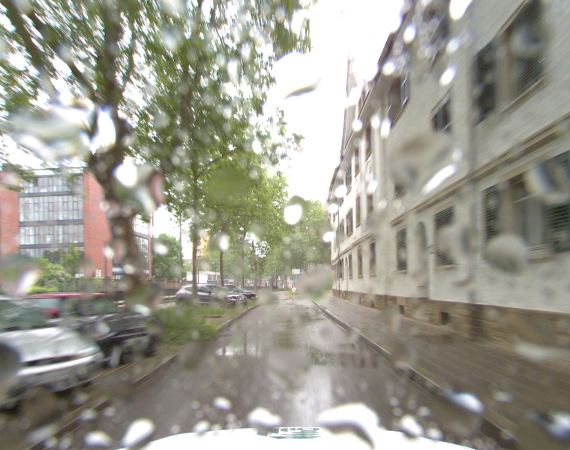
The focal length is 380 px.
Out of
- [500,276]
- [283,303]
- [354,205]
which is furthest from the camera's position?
[283,303]

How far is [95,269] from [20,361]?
53402 mm

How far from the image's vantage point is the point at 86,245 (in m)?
51.5

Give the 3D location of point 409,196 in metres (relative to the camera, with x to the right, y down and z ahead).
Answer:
(4.48, -0.95, 13.89)

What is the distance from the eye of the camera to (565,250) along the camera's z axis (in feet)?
19.6

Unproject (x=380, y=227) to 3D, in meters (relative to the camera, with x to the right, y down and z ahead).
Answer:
(4.29, 0.15, 17.13)

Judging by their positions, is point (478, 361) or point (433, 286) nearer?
point (478, 361)

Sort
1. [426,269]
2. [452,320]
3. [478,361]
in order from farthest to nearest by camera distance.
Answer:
[426,269]
[452,320]
[478,361]

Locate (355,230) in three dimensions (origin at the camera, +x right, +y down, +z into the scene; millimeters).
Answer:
(4374, 389, 23729)

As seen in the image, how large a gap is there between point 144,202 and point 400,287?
9.86 meters

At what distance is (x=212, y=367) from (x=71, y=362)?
3.29 metres

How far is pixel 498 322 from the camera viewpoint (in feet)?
25.4

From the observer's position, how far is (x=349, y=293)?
2665cm

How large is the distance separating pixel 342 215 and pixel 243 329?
1824 centimetres

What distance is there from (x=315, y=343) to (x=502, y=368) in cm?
495

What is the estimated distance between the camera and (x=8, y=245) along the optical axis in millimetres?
52623

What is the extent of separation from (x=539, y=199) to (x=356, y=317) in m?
9.09

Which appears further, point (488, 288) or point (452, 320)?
point (452, 320)

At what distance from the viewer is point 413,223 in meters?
13.5

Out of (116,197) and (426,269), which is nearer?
(116,197)

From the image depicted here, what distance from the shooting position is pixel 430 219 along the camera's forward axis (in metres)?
11.9

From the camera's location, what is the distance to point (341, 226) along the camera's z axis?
104 feet

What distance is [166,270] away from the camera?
7481 centimetres
